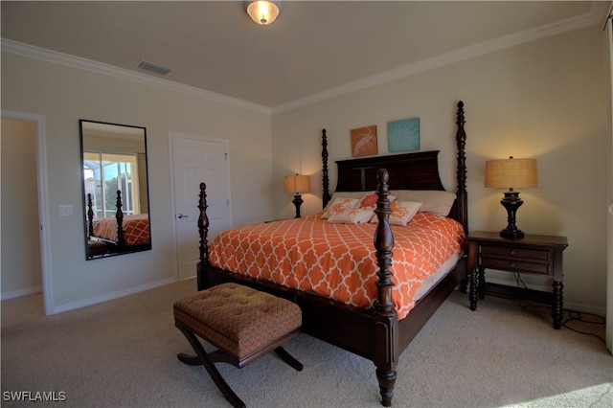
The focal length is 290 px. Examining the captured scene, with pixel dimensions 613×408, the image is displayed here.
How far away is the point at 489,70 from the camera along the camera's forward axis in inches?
123

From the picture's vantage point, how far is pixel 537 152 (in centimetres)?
290

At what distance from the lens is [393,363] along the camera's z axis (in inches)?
64.9

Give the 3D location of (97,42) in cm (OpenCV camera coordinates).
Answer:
(-205, -158, 285)

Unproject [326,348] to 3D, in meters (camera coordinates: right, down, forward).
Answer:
(0.15, 1.11, 2.25)

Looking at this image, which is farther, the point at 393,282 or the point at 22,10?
the point at 22,10

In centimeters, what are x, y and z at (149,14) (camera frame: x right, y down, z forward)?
(-131, -159, 244)

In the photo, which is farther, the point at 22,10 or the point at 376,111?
the point at 376,111

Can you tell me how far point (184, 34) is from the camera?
9.04 feet

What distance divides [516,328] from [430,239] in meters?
1.06

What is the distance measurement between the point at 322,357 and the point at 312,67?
3.14 m

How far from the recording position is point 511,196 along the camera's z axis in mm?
2803

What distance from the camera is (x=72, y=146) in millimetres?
3188

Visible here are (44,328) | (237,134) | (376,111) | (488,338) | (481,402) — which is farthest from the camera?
(237,134)

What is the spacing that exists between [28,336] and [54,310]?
0.55 meters

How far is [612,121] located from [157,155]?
178 inches

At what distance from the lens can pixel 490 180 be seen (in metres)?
2.81

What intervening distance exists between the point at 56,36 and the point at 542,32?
15.1 feet

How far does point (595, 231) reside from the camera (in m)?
2.66

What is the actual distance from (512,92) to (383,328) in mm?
2859

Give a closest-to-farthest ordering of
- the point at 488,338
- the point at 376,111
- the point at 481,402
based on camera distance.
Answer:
the point at 481,402, the point at 488,338, the point at 376,111

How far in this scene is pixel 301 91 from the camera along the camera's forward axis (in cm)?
440
